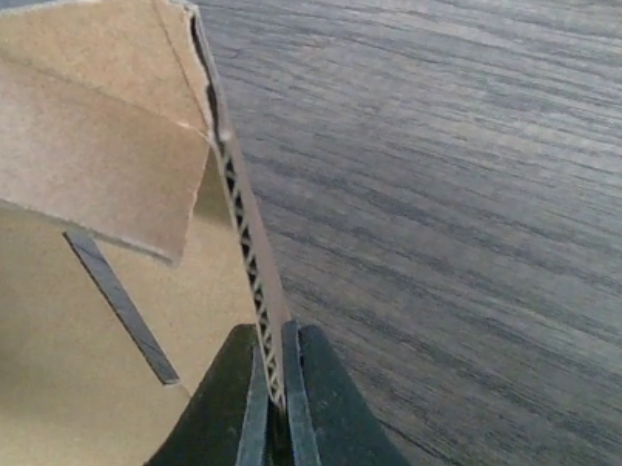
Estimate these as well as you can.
[INFO] gripper tip distance to the paper box at x=11, y=189: 5.0 cm
